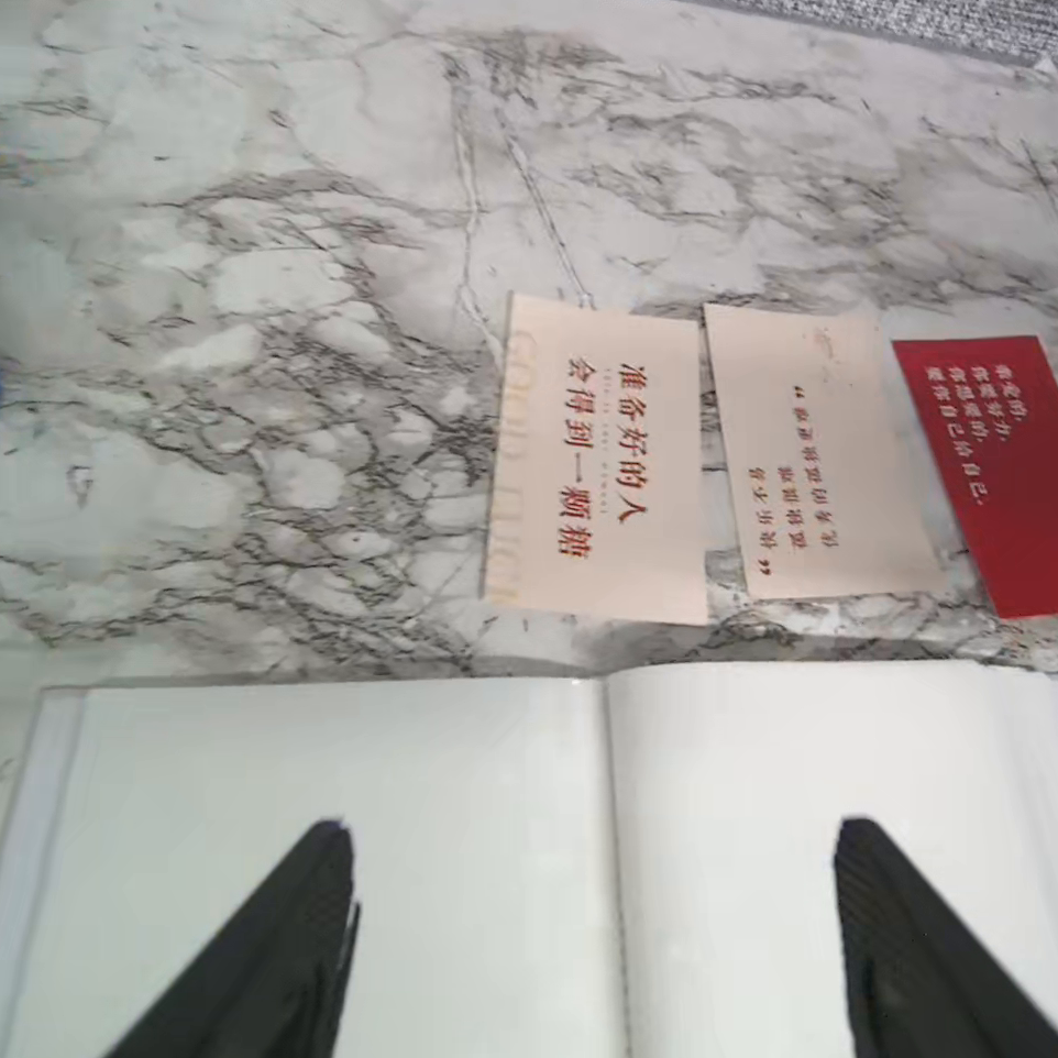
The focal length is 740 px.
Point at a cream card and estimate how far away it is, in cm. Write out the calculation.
Pixel: (597, 475)
Endpoints: (593, 614), (622, 313)
Size in pixels = sqrt((622 - 593)^2 + (614 - 313)^2) = 302 px
Physical size ≈ 13.5 cm
Depth = focal length * physical size / size in pixels = 740 * 13.5 / 302 = 33.1 cm
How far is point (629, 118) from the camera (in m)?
0.413
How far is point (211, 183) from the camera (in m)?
0.336
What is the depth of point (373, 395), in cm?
30.9
